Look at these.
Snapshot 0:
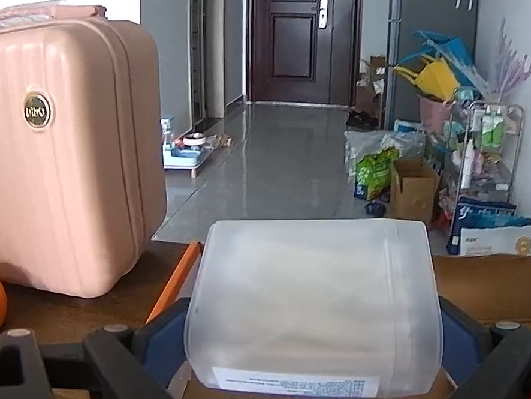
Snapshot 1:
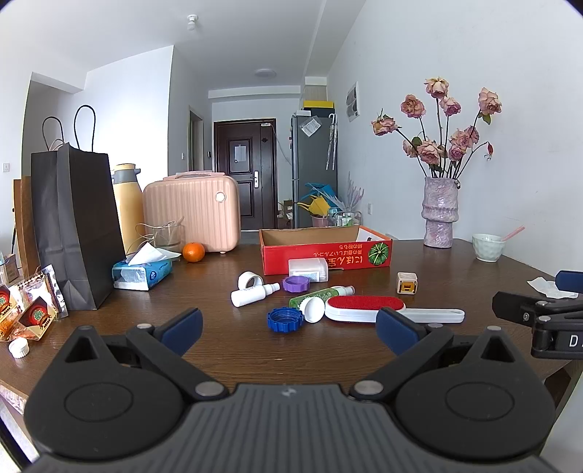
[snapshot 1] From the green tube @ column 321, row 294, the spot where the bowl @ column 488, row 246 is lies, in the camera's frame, 0.523 m to the right, 0.075 m up and 0.185 m forward.
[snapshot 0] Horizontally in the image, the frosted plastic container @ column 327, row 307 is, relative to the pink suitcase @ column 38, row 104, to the right.
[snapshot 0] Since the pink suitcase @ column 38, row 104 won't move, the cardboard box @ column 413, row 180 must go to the left in the image to meet it.
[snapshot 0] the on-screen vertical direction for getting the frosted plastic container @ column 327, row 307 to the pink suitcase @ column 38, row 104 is up
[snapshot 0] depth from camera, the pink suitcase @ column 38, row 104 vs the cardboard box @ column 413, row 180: closer
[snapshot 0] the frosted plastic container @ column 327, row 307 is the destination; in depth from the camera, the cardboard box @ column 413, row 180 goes closer
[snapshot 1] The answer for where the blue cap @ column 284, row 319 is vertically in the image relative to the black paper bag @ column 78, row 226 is down.
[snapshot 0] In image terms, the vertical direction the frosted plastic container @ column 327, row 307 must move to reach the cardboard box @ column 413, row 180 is up.
